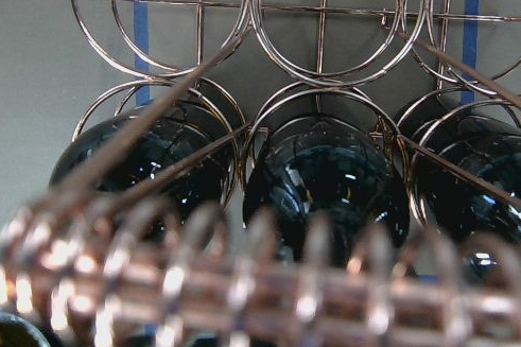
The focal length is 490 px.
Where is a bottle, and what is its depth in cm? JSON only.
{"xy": [330, 169], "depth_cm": 19.1}
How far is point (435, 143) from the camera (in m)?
0.246
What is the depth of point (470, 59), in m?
0.356
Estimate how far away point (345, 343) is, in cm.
10.9
